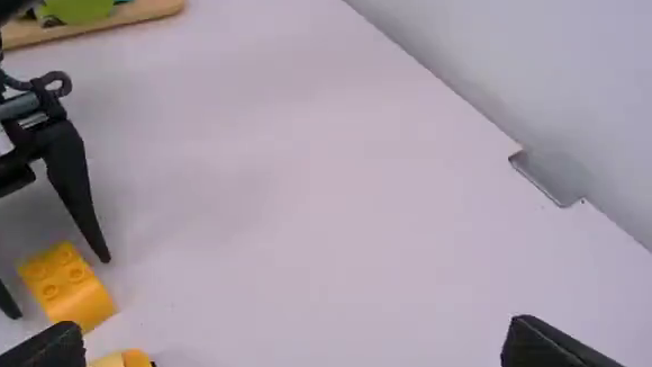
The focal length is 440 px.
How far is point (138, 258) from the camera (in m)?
0.293
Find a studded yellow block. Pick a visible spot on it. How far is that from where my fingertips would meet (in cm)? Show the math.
Where the fingertips would meet: pixel (296, 343), depth ≈ 9.5 cm
Studded yellow block: pixel (59, 277), depth ≈ 25.5 cm
Ahead = object depth − fingertip depth = 25.5 − 9.5 = 16.0 cm
Right of the fingertips ≈ -13.7 cm
Down from the fingertips ≈ 2.1 cm
Straight-line distance = √(ahead² + right² + down²) = √(16.0² + (-13.7)² + 2.1²) = 21.2 cm
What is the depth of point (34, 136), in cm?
23.9
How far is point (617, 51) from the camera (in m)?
0.346
